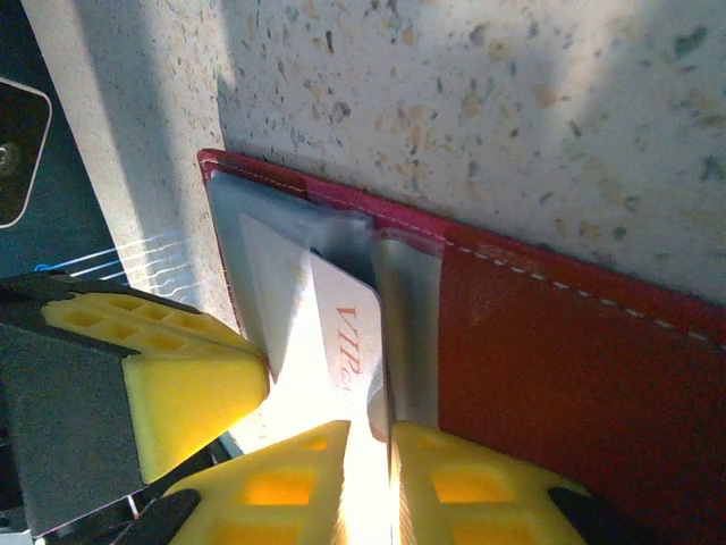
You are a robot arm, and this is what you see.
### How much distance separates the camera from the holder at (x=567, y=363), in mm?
56mm

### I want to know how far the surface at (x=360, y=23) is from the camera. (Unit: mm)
71mm

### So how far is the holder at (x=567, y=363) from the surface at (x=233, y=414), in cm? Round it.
10cm

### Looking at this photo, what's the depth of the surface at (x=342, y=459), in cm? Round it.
7cm

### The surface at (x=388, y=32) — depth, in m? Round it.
0.07m

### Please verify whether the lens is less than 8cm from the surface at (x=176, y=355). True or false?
false

